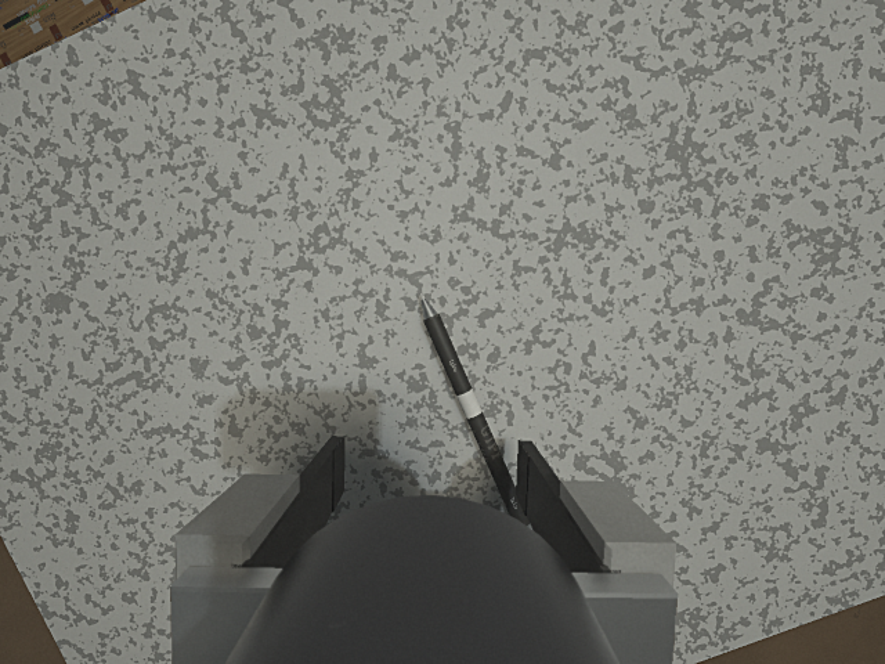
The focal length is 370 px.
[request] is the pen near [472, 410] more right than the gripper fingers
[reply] Yep
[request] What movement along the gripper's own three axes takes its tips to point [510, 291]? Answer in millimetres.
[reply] 34 millimeters to the right, 68 millimeters up and 21 millimeters forward
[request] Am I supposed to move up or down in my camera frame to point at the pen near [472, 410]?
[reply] Up
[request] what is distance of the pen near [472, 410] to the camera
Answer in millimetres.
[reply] Approx. 156 millimeters
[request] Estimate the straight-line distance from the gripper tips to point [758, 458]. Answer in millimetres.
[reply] Approx. 146 millimeters
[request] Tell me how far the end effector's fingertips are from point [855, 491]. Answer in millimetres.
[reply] Approx. 190 millimeters
